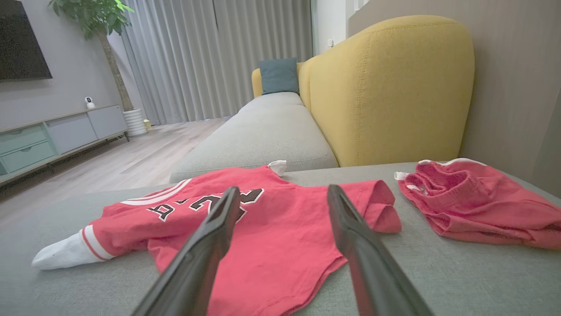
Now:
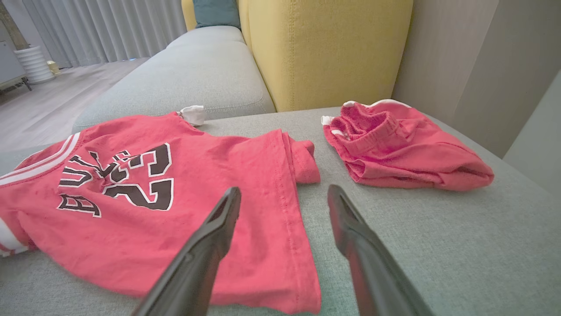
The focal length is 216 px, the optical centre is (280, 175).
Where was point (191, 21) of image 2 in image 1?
[258, 89]
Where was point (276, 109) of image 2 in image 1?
[339, 164]
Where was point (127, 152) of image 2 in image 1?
hidden
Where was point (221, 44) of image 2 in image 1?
[285, 108]
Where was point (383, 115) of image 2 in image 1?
[462, 173]
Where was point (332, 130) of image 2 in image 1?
[407, 185]
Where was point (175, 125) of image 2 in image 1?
[266, 176]
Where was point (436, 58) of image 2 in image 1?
[506, 117]
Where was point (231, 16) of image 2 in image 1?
[292, 84]
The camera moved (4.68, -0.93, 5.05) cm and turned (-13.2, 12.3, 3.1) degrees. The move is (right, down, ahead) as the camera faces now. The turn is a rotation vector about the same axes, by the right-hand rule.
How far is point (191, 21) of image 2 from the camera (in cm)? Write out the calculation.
Same point in image 1: (258, 89)
Lens distortion: small
Without the rotation = (258, 89) rotated by (13.2, -12.3, -3.1) degrees = (195, 20)
Parallax in x = 195 − 191 = 4 px, too small to triangulate
Depth ≈ 227.3 cm
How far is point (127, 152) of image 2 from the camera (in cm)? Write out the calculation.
Same point in image 1: hidden, so can't triangulate
Depth ≈ 30.4 cm
